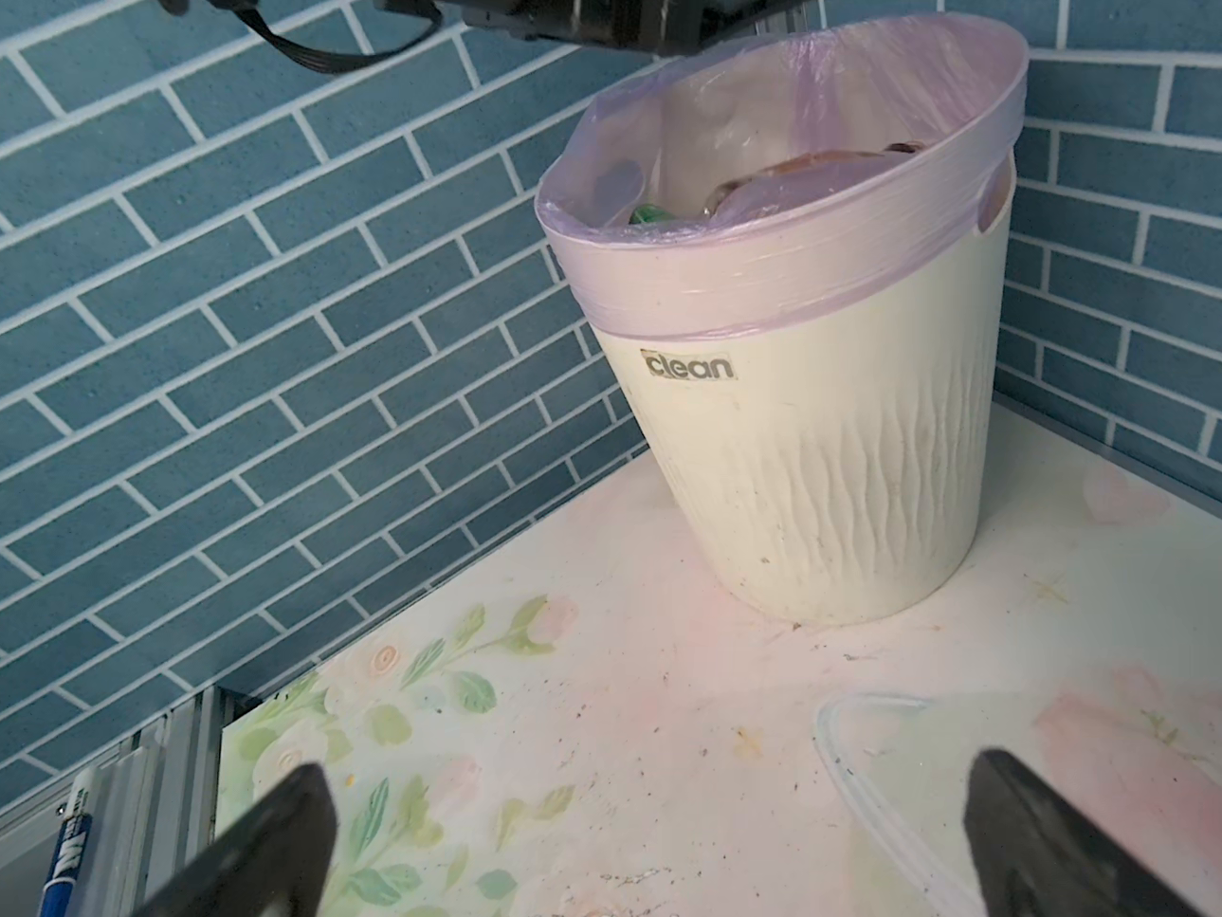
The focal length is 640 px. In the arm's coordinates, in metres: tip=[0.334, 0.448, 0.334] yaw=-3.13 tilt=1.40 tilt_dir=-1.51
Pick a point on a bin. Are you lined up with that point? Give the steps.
Bin: at (793, 319)
Spot straight below the gripper: below the image
Error right in the image ~ 0.057 m
Error up in the image ~ 0.211 m
Image right, in the arm's axes = (cos(yaw), sin(yaw)) = (cos(-3.13), sin(-3.13)) = (-1.000, -0.012)
Image up, in the arm's axes = (-sin(yaw), cos(yaw)) = (0.012, -1.000)
Move = error right * image right + error up * image up = 0.057 * (-1.000, -0.012) + 0.211 * (0.012, -1.000) = (-0.054, -0.212) m
Goal = tip + move = (0.334, 0.448) + (-0.054, -0.212) = (0.280, 0.236) m
Length of the move = sqrt((-0.054)**2 + (-0.212)**2) = 0.219 m
Lined up (within 0.02 m)? 0.219 >= 0.02, so no
